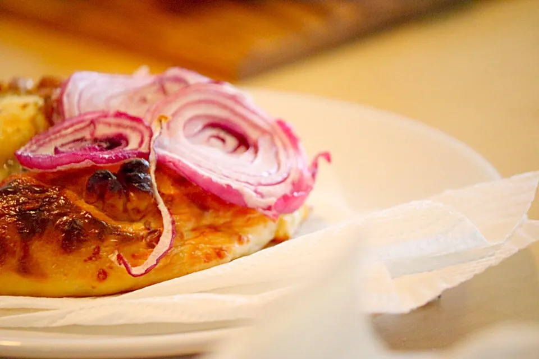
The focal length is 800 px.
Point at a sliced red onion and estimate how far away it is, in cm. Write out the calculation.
Pixel: (233, 148)
Edges: (156, 105), (307, 194)
Apparent size = sqrt((307 - 156)**2 + (194 - 105)**2) = 175 px
True size ~ 5.5 cm
Distance = focal length * true size / apparent size = 800 * 5.5 / 175 = 25.1 cm
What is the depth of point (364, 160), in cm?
30.8
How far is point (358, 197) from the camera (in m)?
0.291
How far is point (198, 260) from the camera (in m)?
0.222
